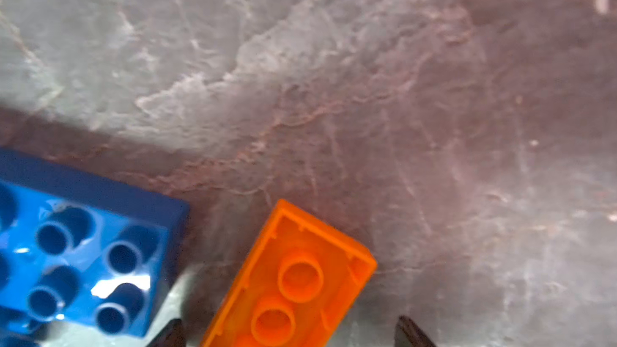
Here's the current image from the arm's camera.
Suppose the picture is mirrored top-to-bottom. Is the orange lego near <306, 270> then to the left or right of the blue brick near <16, 231>?
Right
Suppose a tracker confused the two and placed the orange lego near <306, 270> at the blue brick near <16, 231>'s location. In the image, is its error toward the left or right?
Left
